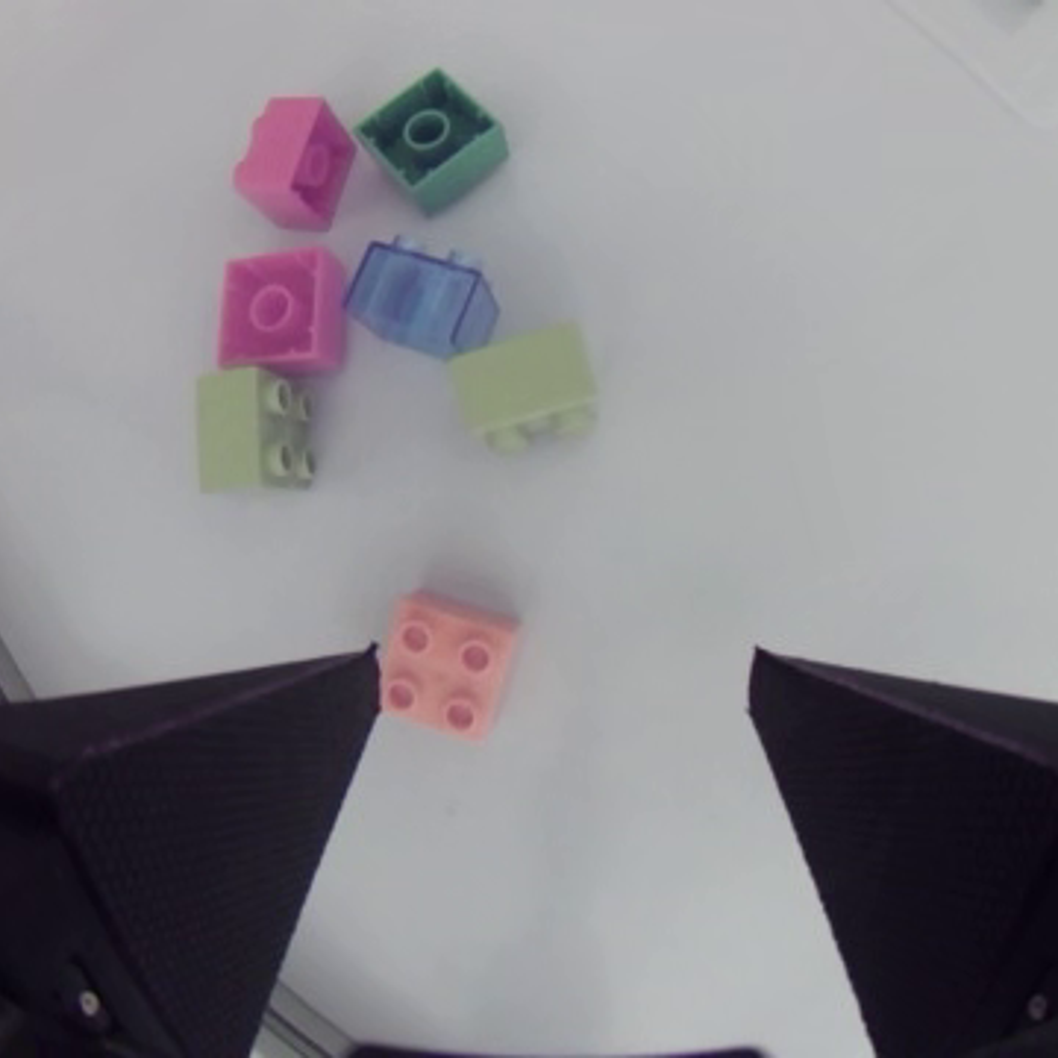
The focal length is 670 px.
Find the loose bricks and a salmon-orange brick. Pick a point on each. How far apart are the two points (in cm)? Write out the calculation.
Loose bricks: at (418, 292), depth ≈ 15.4 cm
Salmon-orange brick: at (448, 662), depth ≈ 16.3 cm
Difference in the image plane ≈ 9.2 cm
Depth difference = 16.3 - 15.4 = 0.9 cm
Distance = sqrt(difference in the image plane^2 + depth difference^2) = sqrt(9.2^2 + 0.9^2) = 9.2 cm
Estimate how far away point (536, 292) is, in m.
0.183
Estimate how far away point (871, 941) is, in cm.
6.4
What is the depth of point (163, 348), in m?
0.188
